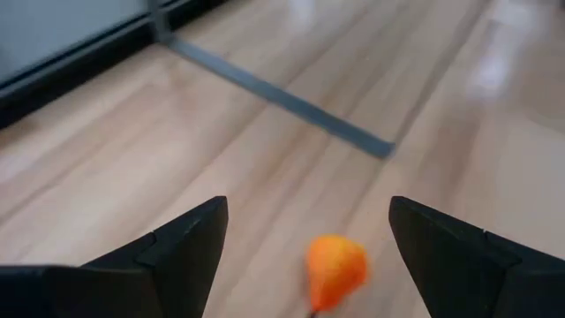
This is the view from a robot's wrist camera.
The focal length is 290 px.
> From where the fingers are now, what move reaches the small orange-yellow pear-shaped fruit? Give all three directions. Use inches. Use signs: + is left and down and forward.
-0.5, 1.1, 0.3
